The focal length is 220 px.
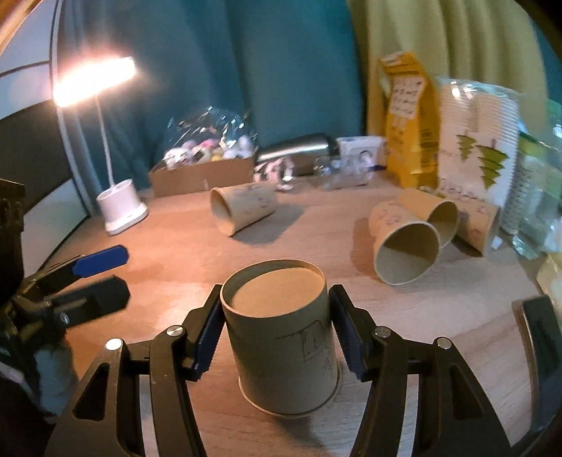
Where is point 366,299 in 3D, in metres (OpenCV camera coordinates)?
(0.085, 0.070, 0.198)

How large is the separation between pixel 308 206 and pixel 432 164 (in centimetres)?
24.8

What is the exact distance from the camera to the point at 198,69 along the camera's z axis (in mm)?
389

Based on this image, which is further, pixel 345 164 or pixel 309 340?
pixel 345 164

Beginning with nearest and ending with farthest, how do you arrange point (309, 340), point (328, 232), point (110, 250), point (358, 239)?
point (309, 340), point (110, 250), point (358, 239), point (328, 232)

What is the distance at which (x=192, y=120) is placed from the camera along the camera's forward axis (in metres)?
0.446

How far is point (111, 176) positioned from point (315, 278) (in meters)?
0.481

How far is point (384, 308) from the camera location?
18.5 cm

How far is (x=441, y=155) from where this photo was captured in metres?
0.272

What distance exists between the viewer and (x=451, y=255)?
0.719 ft

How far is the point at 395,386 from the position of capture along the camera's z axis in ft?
0.150

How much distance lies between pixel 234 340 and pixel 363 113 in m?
0.509

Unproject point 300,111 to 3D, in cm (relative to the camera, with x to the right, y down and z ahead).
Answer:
(4.3, -25.5, 43.1)

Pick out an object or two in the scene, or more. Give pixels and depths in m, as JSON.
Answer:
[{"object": "paper cup", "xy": [281, 336], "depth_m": 0.086}]

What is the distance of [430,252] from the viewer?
0.633 ft

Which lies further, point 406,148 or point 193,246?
point 406,148

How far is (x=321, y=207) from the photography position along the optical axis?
1.169 ft

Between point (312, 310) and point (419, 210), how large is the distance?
20.0 centimetres
